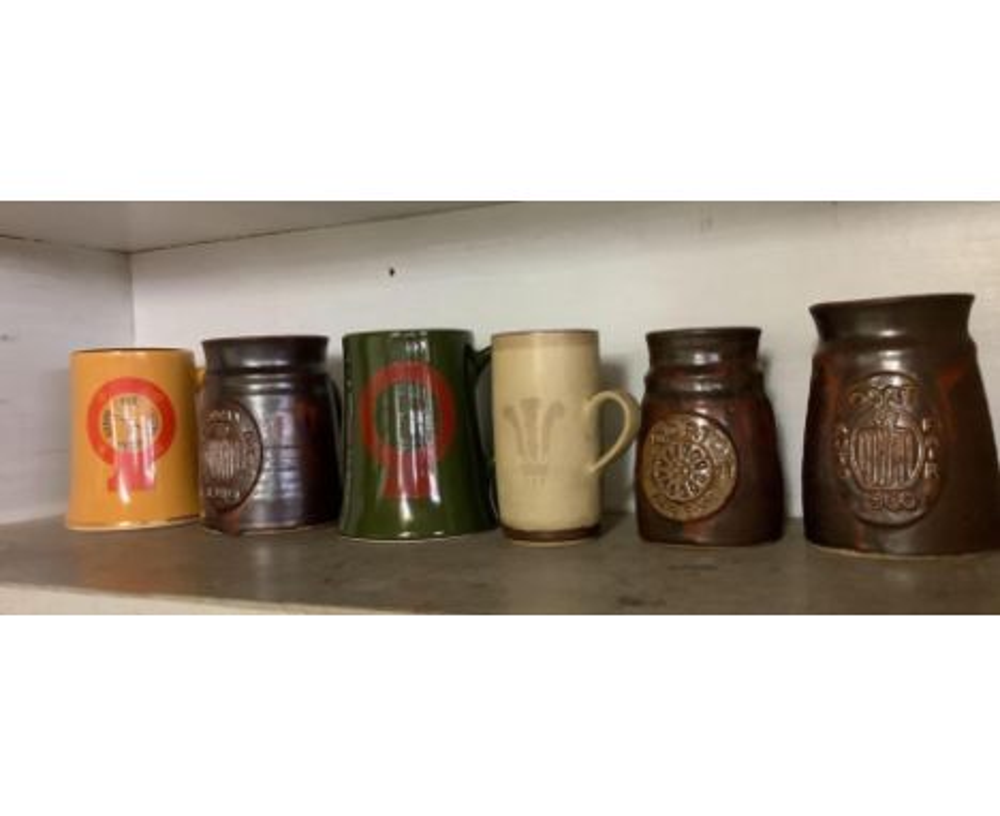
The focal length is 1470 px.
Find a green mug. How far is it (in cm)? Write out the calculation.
Position in the image: (413, 436)
Opposite edges: (409, 332), (417, 537)
Size in pixels = sqrt((417 - 409)^2 + (537 - 332)^2) = 205 px
True size: about 12.4 cm
Depth = focal length * true size / size in pixels = 1470 * 12.4 / 205 = 88.9 cm
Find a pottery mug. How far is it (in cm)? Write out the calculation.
Position in the image: (708, 443)
Opposite edges: (701, 330), (714, 545)
Size in pixels = sqrt((714 - 701)^2 + (545 - 330)^2) = 215 px
True size: about 12.3 cm
Depth = focal length * true size / size in pixels = 1470 * 12.3 / 215 = 84.1 cm
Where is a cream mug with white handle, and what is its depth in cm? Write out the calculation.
Position in the image: (552, 434)
Opposite edges: (552, 332), (552, 543)
Size in pixels = 543 - 332 = 211 px
True size: about 12.3 cm
Depth = focal length * true size / size in pixels = 1470 * 12.3 / 211 = 85.7 cm
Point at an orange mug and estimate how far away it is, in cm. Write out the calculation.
Position in the image: (133, 438)
Opposite edges: (131, 528), (135, 349)
Size in pixels = sqrt((135 - 131)^2 + (528 - 349)^2) = 179 px
True size: about 11.7 cm
Depth = focal length * true size / size in pixels = 1470 * 11.7 / 179 = 96.1 cm
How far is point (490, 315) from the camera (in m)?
1.008
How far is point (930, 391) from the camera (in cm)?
78.7
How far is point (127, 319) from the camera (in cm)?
115.1
